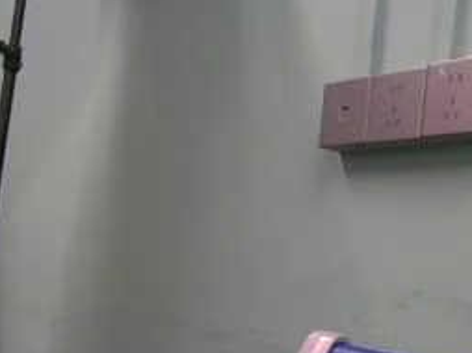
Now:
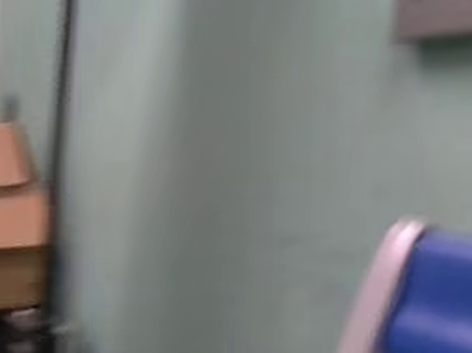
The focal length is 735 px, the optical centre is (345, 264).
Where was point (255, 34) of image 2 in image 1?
[189, 134]
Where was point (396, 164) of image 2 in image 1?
[323, 263]
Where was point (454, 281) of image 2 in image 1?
out of view
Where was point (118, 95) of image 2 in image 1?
[50, 187]
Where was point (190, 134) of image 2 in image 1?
[122, 228]
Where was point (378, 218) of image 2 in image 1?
[305, 314]
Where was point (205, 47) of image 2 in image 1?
[139, 144]
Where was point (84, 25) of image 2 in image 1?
[19, 117]
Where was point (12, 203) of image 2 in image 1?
out of view
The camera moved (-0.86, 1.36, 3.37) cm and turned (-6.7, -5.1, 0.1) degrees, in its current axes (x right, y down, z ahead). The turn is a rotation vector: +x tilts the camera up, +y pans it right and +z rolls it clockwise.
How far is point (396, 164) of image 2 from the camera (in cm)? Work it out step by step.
In image 1: (323, 263)
Lens distortion: small
Without the rotation = (323, 263) rotated by (6.7, 5.1, -0.1) degrees = (389, 177)
Disparity in y = 177 − 164 = 13 px
Pixels from centre = 177 − 264 = -87 px
Depth = (focal length × move down − pixels from centre × move ahead) / disparity = (735 × 1.36 − (-87) × 3.37) / 13 = (999.6 − (-293.19)) / 13 = 1292.79 / 13 = 99.4 cm
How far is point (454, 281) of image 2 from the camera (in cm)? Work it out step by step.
In image 1: out of view, so can't triangulate
Estimated depth ≈ 36.5 cm
